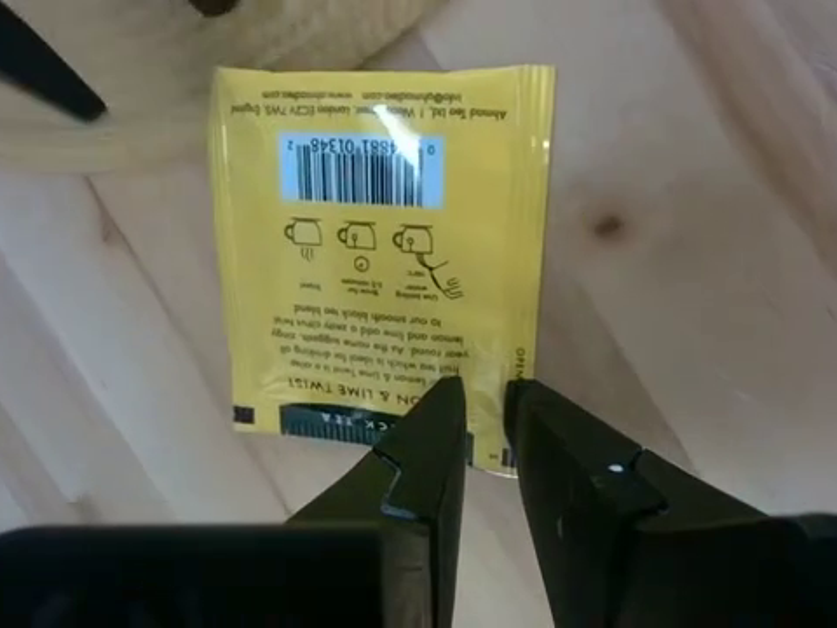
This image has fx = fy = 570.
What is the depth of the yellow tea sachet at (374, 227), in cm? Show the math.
Actual size ≈ 6.5 cm
Opposite edges: (361, 443), (384, 72)
Apparent size = √((384 − 361)² + (443 − 72)²) = 372 px
Depth = focal length × actual size / apparent size = 570 × 6.5 / 372 = 10.0 cm
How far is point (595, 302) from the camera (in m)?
0.085
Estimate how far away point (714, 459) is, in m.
0.085
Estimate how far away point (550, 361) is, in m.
0.092
